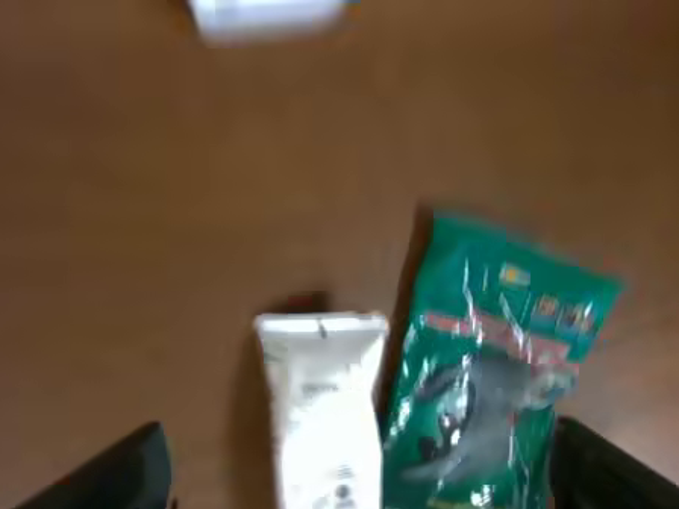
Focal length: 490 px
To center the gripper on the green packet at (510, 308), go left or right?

right

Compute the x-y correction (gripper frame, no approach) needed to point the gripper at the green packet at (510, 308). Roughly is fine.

right: 10 cm, then down: 9 cm

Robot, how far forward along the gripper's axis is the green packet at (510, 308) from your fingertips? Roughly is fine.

21 cm

